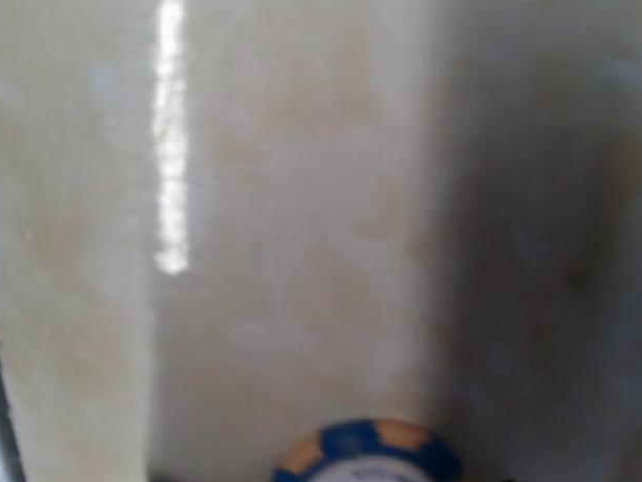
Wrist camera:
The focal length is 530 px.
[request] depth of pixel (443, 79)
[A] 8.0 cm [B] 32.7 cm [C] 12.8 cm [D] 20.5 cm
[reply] A
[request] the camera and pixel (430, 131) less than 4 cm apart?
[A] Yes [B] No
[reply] B
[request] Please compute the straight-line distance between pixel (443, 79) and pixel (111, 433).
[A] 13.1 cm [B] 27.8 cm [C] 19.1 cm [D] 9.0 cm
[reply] D
